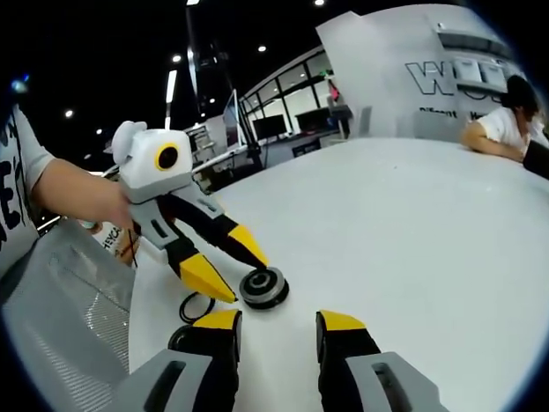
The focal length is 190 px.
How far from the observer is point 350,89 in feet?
6.308

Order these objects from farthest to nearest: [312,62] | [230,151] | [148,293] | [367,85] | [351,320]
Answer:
[312,62] → [367,85] → [230,151] → [148,293] → [351,320]

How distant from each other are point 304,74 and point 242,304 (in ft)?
13.305

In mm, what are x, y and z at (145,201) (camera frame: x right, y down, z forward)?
(-129, -7, 155)

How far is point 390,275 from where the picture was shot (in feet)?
0.447

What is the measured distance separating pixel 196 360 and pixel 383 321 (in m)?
0.125

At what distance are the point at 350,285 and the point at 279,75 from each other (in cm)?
451.1

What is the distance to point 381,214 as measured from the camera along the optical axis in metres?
0.230

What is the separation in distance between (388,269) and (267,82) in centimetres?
472.7

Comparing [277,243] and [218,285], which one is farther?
[277,243]

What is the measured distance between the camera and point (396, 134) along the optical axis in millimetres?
1764

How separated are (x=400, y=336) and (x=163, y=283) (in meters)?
0.284

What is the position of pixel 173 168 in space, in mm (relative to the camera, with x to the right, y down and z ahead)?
(-100, -38, 163)

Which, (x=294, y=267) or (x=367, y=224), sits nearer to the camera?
(x=294, y=267)

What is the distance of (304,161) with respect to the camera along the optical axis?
2.306 feet

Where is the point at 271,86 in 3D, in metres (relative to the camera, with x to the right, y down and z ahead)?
(-0.084, -2.919, 3.863)

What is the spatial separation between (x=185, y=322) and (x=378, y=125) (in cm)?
247.4

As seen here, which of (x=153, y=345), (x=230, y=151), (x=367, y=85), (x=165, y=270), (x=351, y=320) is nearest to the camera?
(x=351, y=320)

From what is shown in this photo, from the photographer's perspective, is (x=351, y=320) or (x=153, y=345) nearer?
(x=351, y=320)

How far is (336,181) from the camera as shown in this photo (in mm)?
395

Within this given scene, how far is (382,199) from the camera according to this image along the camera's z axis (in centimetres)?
26.7

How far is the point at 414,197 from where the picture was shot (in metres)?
0.241

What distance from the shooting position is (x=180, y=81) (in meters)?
2.577
